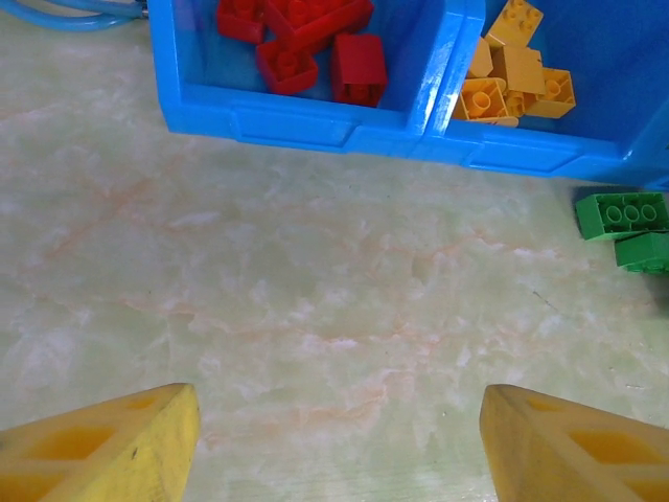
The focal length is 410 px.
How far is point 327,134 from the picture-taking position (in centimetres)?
25.2

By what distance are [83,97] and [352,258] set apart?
209 mm

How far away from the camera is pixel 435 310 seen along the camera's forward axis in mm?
280

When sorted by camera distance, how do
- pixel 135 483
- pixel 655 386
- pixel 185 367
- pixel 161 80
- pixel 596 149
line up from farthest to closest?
pixel 655 386, pixel 596 149, pixel 185 367, pixel 161 80, pixel 135 483

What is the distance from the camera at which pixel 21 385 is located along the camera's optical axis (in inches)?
8.78

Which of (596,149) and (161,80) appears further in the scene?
(596,149)

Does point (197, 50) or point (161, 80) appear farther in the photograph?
point (197, 50)

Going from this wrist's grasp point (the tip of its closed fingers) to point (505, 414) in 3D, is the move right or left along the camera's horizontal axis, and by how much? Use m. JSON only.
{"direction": "right", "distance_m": 0.033}

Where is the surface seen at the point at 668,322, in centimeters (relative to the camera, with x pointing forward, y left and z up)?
(31.4, -25.8, -5.6)

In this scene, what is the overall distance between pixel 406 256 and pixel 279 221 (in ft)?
0.30

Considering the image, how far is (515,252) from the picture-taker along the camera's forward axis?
304mm

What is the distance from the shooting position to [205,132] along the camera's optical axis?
25.5 centimetres

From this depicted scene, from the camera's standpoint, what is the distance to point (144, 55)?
0.936 ft

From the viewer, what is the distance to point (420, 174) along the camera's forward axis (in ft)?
1.00

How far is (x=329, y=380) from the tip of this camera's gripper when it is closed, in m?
0.17

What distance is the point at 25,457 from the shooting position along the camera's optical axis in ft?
0.20

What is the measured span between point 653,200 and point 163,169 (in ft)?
1.20

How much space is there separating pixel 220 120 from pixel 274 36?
9.8 centimetres

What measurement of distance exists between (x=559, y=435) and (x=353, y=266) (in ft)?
0.70

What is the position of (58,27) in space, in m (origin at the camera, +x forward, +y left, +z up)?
(0.273, 0.186, 0.150)

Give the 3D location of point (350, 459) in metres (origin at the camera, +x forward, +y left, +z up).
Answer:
(0.246, -0.010, -0.126)

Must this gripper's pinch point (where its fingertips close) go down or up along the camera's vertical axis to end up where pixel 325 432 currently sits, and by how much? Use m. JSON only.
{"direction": "down", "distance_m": 0.080}

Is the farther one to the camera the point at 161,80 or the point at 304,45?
the point at 304,45

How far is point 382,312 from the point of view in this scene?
0.27 metres

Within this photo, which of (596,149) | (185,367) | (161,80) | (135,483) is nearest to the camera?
(135,483)

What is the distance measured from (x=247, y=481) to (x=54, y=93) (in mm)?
272

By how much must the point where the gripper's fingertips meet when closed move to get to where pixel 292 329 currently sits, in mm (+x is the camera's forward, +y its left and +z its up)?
(163, 28, -20)
